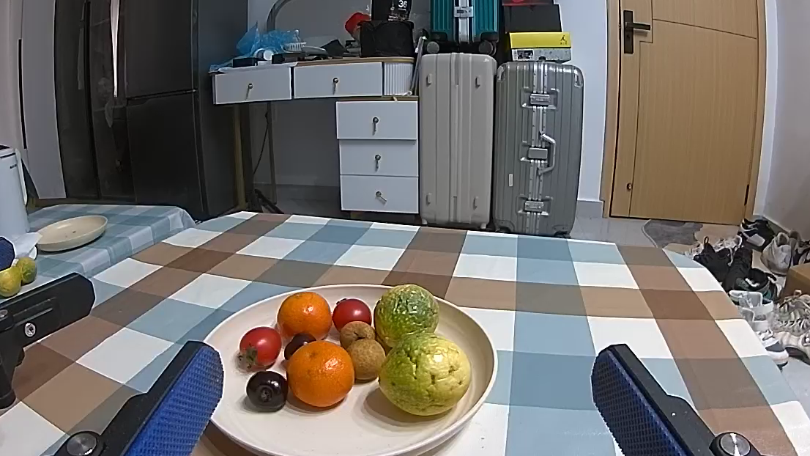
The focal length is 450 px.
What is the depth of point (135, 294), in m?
0.40
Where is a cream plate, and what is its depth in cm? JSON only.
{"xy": [67, 234], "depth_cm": 77.0}
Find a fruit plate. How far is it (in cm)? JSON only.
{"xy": [364, 429], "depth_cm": 24.1}
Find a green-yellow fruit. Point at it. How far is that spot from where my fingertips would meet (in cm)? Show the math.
Where the fingertips would meet: at (411, 349), depth ~ 12.9 cm
Green-yellow fruit: at (425, 374), depth ~ 23.4 cm
Forward = object depth - fingertip depth = 23.4 - 12.9 = 10.5 cm
Right of the fingertips ~ 0.8 cm
Down from the fingertips ~ 4.4 cm
Total distance = sqrt(forward**2 + right**2 + down**2) = sqrt(10.5**2 + 0.8**2 + 4.4**2) = 11.4 cm
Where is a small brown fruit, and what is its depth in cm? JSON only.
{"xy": [356, 331], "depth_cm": 30.6}
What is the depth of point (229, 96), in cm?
185.9
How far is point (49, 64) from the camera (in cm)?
213.9
